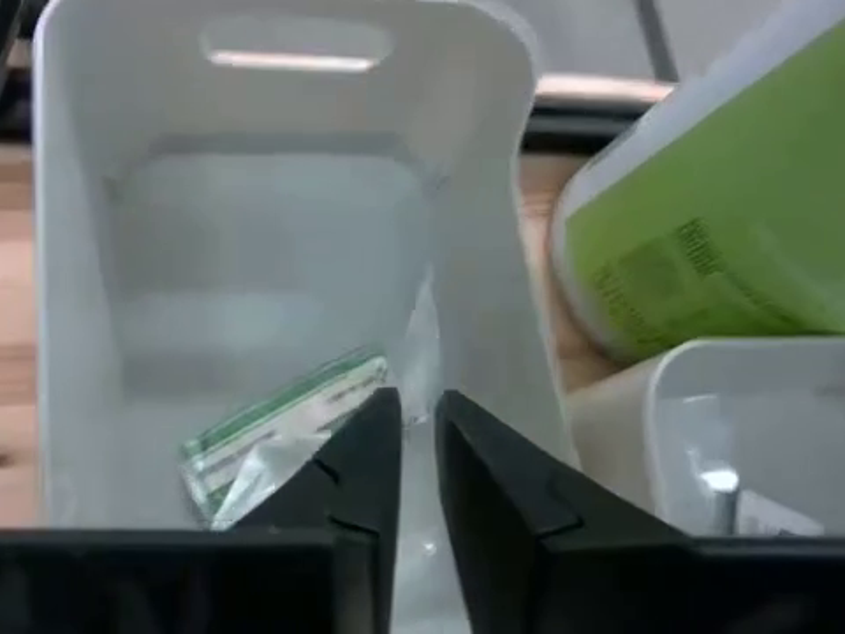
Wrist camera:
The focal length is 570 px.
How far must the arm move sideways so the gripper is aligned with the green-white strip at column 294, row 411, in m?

Left by 0.034 m.

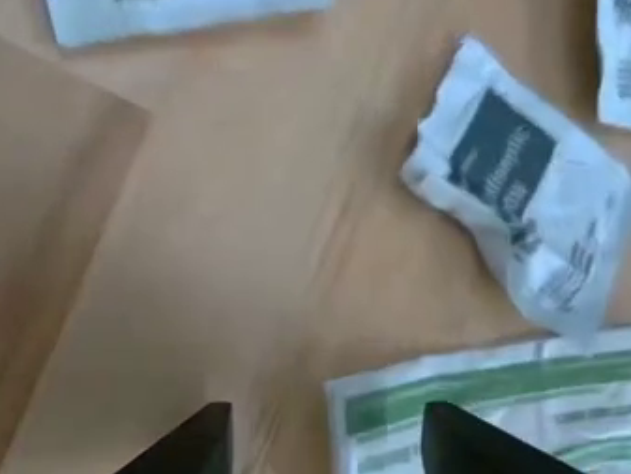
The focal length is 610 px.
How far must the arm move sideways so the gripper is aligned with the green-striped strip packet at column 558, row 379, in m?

Right by 0.050 m.

